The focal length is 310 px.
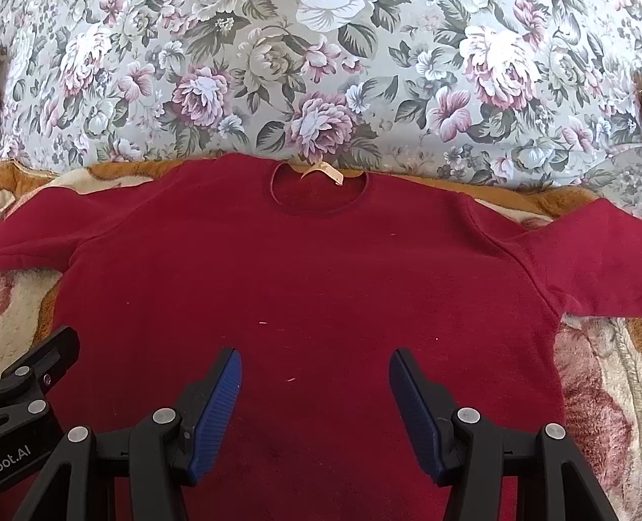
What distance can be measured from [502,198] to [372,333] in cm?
27.6

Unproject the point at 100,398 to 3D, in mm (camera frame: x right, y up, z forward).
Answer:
(-122, -75, 128)

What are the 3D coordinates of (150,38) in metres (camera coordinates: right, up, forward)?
(-0.230, 0.312, 0.299)

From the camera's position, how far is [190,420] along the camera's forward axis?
0.069 meters

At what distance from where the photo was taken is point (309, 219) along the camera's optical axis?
261 millimetres

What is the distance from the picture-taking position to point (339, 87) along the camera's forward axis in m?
0.317

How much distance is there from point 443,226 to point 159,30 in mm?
435

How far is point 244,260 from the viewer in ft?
0.684

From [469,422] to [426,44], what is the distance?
38.8 cm

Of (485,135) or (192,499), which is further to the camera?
(485,135)

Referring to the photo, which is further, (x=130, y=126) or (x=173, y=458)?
(x=130, y=126)

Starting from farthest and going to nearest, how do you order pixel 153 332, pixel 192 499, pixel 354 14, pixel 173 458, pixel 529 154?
1. pixel 529 154
2. pixel 354 14
3. pixel 153 332
4. pixel 192 499
5. pixel 173 458

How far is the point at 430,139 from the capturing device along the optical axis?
0.334 meters

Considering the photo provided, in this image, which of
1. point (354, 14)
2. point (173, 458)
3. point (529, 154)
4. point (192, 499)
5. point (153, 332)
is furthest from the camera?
point (529, 154)

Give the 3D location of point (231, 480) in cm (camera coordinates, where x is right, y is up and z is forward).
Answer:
(-3.9, -9.8, 11.0)

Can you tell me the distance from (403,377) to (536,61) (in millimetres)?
441

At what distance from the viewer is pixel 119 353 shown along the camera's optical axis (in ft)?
0.485

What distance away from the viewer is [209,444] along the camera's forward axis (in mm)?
70

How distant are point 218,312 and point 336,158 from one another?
257 millimetres

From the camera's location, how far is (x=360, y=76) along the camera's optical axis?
0.311 meters

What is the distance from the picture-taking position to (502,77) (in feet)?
0.960

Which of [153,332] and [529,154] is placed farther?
[529,154]

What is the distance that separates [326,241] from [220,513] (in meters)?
0.190
